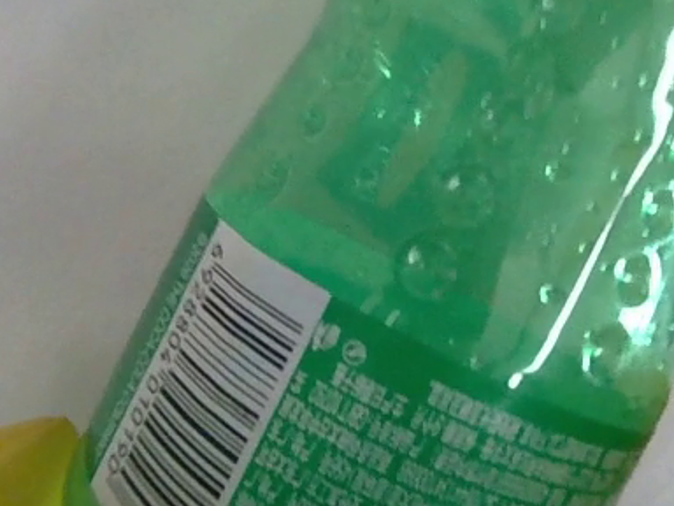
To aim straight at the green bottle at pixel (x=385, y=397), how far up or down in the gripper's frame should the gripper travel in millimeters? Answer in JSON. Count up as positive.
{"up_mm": 27}
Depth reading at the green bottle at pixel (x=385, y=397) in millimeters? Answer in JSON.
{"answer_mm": 64}
